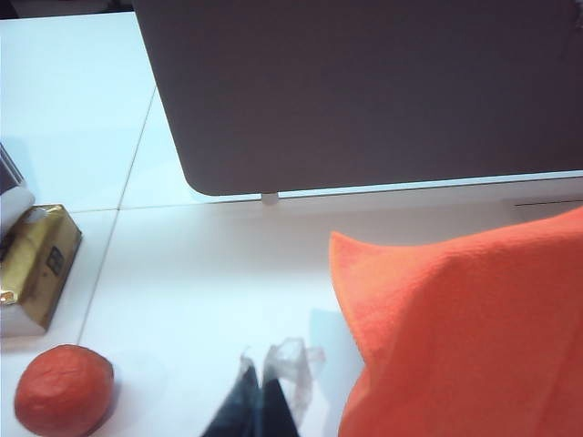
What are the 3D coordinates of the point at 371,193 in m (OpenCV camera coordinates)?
(0.100, -0.036, 0.573)

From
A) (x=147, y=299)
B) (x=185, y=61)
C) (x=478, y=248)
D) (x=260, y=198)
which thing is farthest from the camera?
(x=260, y=198)

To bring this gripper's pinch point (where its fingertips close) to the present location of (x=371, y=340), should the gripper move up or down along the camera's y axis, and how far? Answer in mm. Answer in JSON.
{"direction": "down", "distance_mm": 21}

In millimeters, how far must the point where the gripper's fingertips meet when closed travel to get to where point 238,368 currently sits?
329

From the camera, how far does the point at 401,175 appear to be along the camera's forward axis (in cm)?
52.8

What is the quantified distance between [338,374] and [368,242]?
0.567 feet

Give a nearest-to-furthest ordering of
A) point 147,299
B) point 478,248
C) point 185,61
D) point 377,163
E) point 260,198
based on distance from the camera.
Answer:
point 478,248 → point 185,61 → point 147,299 → point 377,163 → point 260,198

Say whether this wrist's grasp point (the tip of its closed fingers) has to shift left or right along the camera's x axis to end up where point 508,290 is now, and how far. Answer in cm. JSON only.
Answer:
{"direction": "right", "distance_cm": 11.6}

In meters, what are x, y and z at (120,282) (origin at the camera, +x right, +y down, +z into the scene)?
(-0.205, 0.072, 0.476)

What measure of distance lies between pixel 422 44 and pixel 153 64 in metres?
0.260

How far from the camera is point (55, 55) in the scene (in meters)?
0.890

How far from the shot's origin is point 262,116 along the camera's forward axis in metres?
0.449

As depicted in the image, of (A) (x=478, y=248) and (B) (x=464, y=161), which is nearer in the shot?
(A) (x=478, y=248)

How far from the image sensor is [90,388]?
13.06 inches

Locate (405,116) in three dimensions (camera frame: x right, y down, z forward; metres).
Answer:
(0.118, -0.115, 0.461)

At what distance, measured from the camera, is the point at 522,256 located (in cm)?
20.9

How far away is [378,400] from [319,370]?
158 mm

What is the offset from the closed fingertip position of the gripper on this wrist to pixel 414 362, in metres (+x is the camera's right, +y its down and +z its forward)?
(0.074, 0.043, 0.138)

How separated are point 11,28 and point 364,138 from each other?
102.6cm

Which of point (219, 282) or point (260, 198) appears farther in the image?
point (260, 198)

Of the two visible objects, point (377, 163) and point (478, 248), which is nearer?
point (478, 248)

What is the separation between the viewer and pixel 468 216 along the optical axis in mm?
537

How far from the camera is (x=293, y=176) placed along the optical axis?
517mm

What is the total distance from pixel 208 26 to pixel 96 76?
557mm

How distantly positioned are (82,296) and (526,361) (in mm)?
436

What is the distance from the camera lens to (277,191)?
21.08 inches

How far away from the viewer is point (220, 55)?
39.6 cm
